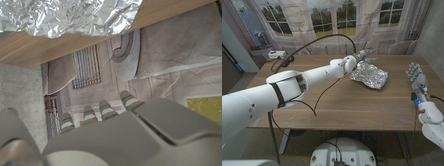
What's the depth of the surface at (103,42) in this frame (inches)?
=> Approximately 20.2 inches.
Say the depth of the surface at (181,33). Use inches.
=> Approximately 16.3 inches.
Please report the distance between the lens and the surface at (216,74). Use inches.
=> Approximately 14.7 inches.
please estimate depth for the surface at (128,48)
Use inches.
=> Approximately 18.8 inches.
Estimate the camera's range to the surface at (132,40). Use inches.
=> Approximately 18.6 inches.
